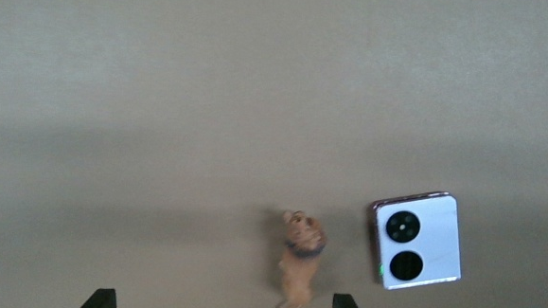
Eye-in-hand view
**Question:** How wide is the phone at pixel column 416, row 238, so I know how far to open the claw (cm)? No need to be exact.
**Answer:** 8 cm.

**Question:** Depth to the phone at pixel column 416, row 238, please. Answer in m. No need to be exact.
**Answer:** 0.35 m.

